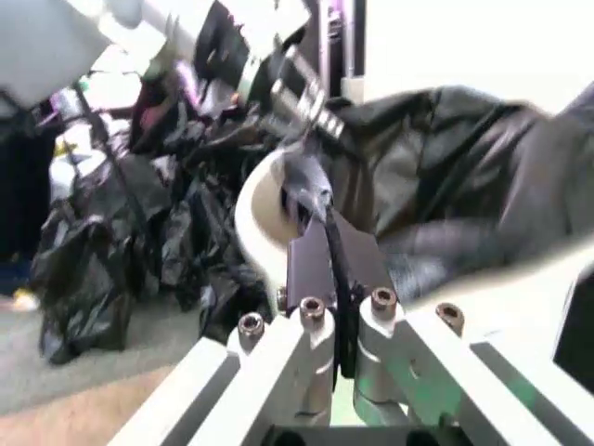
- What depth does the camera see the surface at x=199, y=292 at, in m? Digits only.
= 0.958
